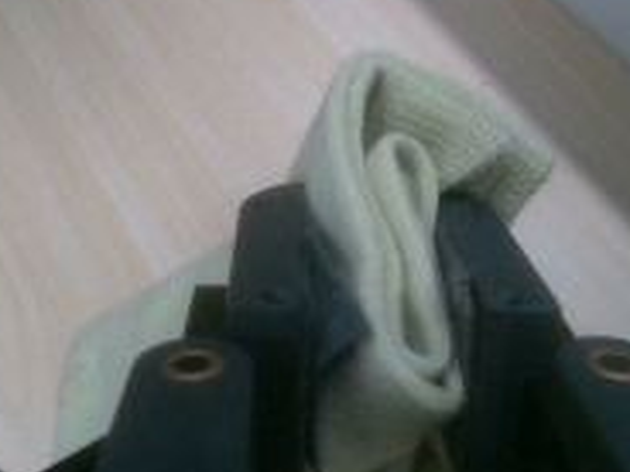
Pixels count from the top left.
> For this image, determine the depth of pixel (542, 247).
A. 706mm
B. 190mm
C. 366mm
B.
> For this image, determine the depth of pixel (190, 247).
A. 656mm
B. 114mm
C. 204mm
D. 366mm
C.
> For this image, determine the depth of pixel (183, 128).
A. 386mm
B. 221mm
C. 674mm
B.
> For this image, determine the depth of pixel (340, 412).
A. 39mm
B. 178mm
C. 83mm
C.
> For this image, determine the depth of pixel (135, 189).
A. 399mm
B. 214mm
B.
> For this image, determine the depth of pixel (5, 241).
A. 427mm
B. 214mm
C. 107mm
B.
